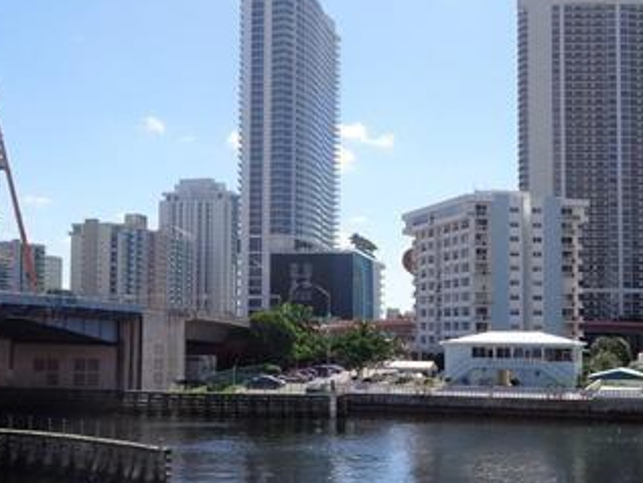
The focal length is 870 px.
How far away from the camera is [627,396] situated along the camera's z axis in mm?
78991

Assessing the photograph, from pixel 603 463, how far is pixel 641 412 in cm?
2543

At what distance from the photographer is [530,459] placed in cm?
5508

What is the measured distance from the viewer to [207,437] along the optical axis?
67.3m

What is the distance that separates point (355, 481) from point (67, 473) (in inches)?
652

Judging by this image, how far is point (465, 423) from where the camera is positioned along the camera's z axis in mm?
77046

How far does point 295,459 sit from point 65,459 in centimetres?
1421

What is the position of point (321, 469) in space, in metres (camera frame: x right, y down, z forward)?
(0.01, 13.68, 51.51)

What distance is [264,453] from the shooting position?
58.2 metres

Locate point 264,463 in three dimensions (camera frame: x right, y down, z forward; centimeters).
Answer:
(-352, 1387, 5369)

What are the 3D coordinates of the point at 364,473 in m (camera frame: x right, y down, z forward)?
(2.50, 13.59, 50.24)

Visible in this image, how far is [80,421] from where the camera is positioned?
78.3 metres

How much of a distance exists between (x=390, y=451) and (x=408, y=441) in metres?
5.91

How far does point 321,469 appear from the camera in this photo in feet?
169

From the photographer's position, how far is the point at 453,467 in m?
52.1

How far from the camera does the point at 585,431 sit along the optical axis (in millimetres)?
70431

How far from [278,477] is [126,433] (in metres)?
24.0
